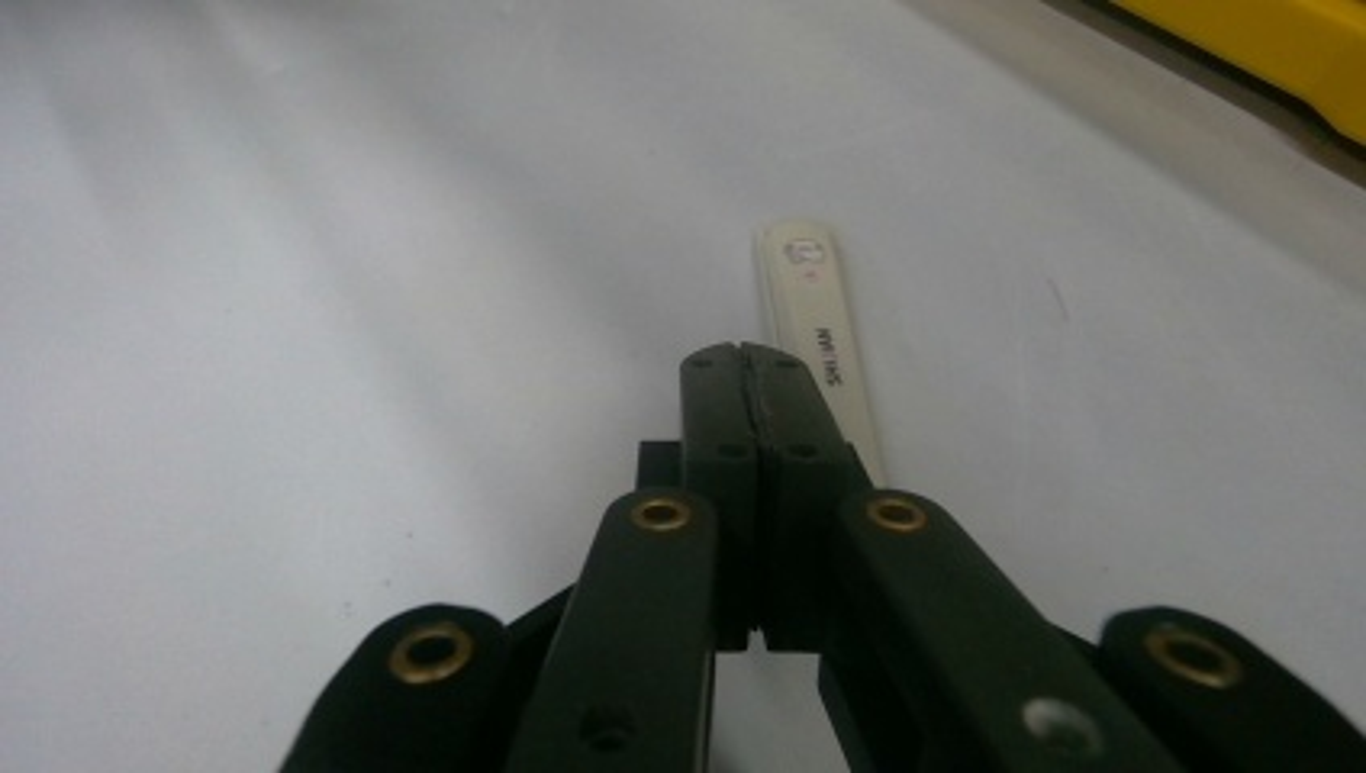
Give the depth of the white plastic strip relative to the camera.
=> around 13.5 cm
